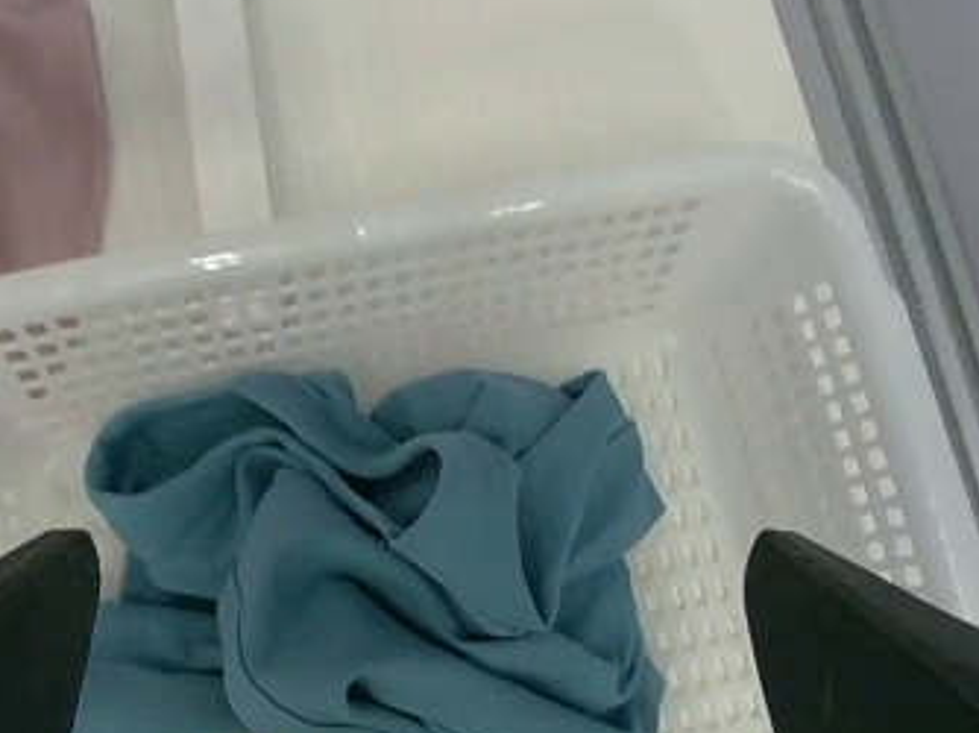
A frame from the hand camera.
Left of the end effector or right of it, where's the white basket located at (x=716, y=280)? -> right
Would the gripper still be short of the white basket located at (x=716, y=280) after advancing 0.4 meters in the direction it points? True or false? -> false
